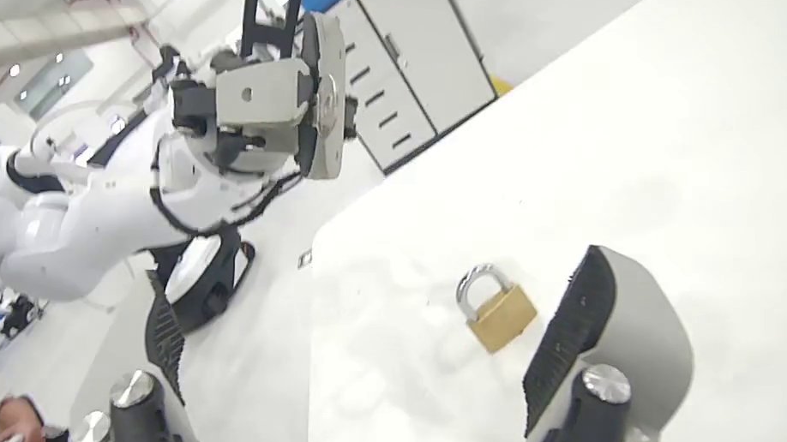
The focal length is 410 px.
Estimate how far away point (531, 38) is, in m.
2.489
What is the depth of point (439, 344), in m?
0.318
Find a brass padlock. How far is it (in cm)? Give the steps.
Location: (508, 313)
Edges: (467, 324), (516, 286)
Apparent size = sqrt((516 - 467)**2 + (324 - 286)**2) = 62 px
True size ~ 4.1 cm
Depth = focal length * true size / apparent size = 410 * 4.1 / 62 = 27.1 cm
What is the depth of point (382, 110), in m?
2.115
